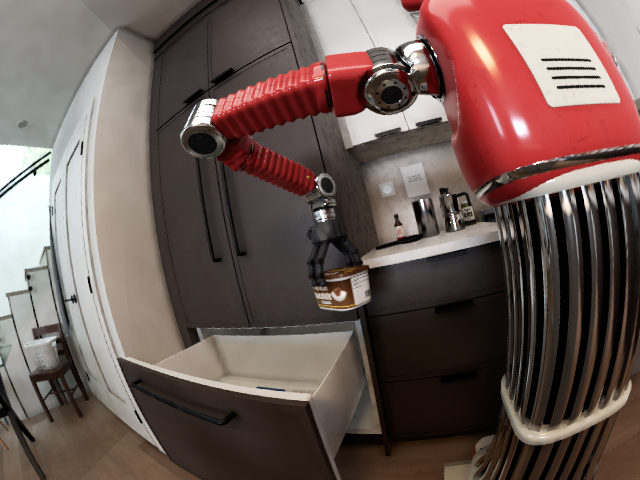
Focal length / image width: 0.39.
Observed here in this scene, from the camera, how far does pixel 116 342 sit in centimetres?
85.8

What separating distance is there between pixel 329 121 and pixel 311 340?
0.915 metres

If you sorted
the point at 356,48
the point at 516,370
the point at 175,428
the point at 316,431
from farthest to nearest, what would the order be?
1. the point at 356,48
2. the point at 175,428
3. the point at 316,431
4. the point at 516,370

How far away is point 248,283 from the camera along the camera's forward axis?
37.46 inches

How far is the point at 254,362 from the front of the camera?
112.7 centimetres

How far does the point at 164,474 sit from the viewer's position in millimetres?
695

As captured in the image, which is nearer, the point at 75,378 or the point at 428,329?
the point at 428,329

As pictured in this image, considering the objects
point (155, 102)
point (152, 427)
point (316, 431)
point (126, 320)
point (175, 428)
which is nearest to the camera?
point (316, 431)

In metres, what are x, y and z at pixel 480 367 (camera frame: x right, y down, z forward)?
(0.571, 0.454, 0.680)

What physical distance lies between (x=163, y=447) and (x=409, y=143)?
194.2 cm

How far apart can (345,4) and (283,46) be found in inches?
26.78

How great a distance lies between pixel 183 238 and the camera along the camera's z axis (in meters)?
1.081

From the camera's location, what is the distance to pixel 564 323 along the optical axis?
20.2 centimetres

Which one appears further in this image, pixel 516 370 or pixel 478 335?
pixel 478 335

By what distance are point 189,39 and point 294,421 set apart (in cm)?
187.9

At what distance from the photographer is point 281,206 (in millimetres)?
872

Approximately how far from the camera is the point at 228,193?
0.957m

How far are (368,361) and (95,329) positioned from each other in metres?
1.521

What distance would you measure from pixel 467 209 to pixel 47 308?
3505mm

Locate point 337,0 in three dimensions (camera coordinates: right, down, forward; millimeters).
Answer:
(106, -1451, 1018)

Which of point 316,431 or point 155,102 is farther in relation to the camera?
point 155,102

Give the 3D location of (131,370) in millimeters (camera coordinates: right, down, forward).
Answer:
(-723, 501, 674)

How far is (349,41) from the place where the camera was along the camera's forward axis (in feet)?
3.378
